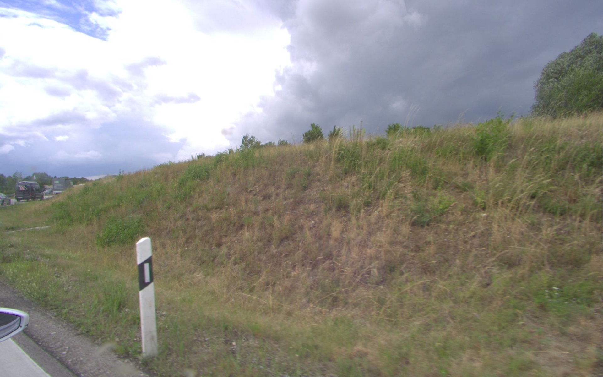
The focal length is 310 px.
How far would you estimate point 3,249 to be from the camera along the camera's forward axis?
860cm

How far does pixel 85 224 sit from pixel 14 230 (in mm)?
3627

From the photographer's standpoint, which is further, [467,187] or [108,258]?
[108,258]

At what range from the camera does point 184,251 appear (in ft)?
25.9

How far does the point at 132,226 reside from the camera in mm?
10433

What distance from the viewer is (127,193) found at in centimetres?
1447

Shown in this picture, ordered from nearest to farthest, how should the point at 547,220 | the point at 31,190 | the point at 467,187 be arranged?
the point at 547,220 < the point at 467,187 < the point at 31,190

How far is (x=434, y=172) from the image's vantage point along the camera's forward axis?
6.80 metres

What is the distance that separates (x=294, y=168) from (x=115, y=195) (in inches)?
414

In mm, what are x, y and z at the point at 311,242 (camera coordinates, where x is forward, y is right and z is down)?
(6353, 191, 946)

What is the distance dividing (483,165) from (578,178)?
1.59 m

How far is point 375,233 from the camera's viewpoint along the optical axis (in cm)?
617

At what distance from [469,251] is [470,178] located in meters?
2.18

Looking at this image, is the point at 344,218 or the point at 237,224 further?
the point at 237,224

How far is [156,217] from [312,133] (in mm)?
37520

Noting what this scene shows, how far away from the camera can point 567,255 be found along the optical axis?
436 cm

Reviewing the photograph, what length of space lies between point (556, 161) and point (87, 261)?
11.3 metres

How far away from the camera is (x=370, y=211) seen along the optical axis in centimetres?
678

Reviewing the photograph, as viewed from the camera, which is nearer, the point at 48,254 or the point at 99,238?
the point at 48,254

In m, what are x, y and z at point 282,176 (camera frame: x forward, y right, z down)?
(9.64, -0.59, -0.54)

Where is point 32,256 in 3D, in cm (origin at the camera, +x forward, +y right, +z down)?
(771, -674, 149)

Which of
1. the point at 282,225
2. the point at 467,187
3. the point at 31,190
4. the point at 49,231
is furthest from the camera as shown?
the point at 31,190

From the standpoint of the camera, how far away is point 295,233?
709 centimetres
